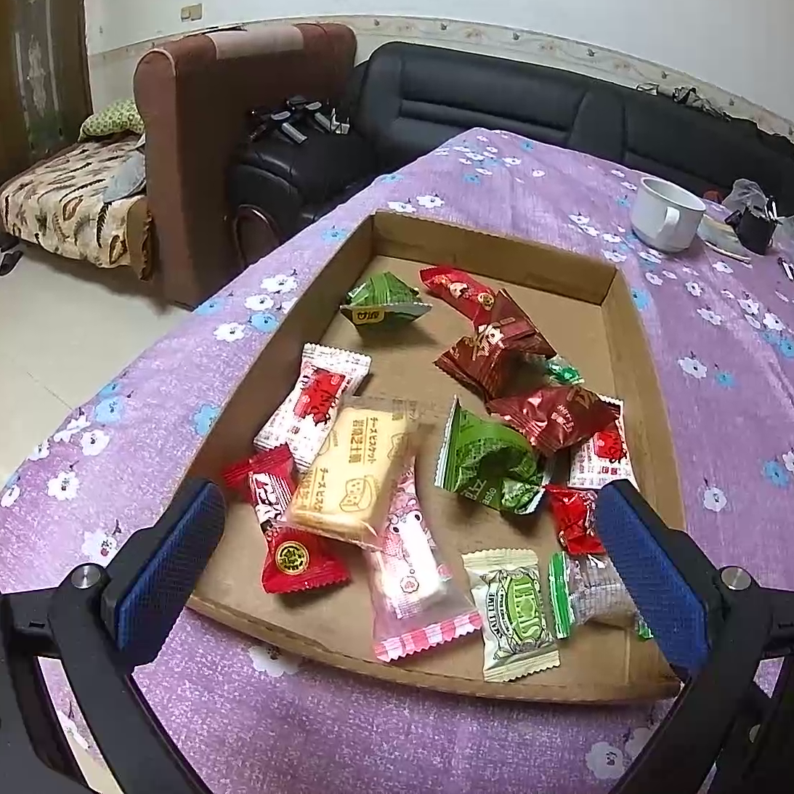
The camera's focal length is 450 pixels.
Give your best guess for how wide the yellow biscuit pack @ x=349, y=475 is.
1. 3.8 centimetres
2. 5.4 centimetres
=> 1. 3.8 centimetres
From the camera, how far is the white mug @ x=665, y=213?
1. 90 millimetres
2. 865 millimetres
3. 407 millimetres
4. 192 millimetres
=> 3. 407 millimetres
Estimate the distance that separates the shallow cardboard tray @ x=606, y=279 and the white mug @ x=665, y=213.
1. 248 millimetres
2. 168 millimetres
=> 2. 168 millimetres
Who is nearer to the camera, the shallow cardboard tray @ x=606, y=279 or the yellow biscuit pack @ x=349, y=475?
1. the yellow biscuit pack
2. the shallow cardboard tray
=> 1. the yellow biscuit pack
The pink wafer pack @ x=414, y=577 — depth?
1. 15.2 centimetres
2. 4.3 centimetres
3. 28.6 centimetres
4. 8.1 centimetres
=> 1. 15.2 centimetres
